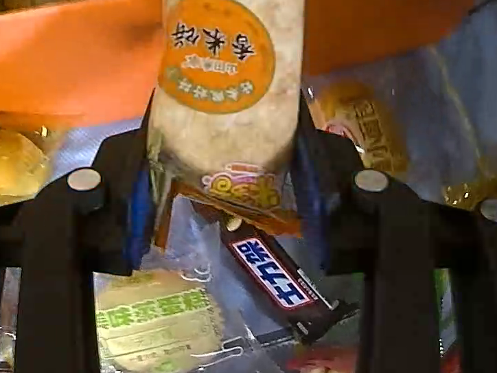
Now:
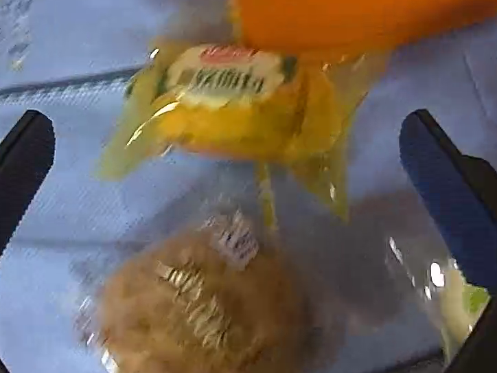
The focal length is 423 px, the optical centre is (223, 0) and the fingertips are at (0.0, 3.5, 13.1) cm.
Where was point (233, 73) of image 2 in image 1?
out of view
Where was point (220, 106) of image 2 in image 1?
out of view
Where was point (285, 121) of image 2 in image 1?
out of view
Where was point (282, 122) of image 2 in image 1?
out of view
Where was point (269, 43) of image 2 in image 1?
out of view
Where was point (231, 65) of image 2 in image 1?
out of view
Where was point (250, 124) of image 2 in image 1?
out of view
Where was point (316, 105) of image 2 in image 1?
[2, 158]
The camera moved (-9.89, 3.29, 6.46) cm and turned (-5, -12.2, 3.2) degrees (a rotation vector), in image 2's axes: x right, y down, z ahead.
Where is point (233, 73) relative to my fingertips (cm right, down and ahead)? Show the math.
Match in image 1: out of view, so can't triangulate
Estimated depth ≈ 14.9 cm
Right of the camera = (x - centre x) · depth / focal length = (233 - 223) · 14.9 / 423 = 0.4 cm
Down from the camera = (y - centre y) · depth / focal length = (73 - 0) · 14.9 / 423 = 2.6 cm
Offset = (right, down, depth) - fingertips = (0.4, 2.6, 14.9) - (0.0, 3.5, 13.1) = (0.4, -0.9, 1.8) cm
If I closed now, would that point be between the fingertips? no
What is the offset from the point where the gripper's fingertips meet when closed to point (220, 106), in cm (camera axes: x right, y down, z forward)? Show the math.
Match in image 1: out of view, so can't triangulate
Estimated depth ≈ 14.4 cm
Right of the camera = (x - centre x) · depth / focal length = (220 - 223) · 14.4 / 423 = -0.1 cm
Down from the camera = (y - centre y) · depth / focal length = (106 - 0) · 14.4 / 423 = 3.6 cm
Offset = (right, down, depth) - fingertips = (-0.1, 3.6, 14.4) - (0.0, 3.5, 13.1) = (-0.1, 0.1, 1.3) cm
If I closed now, would that point be between the fingertips? maybe
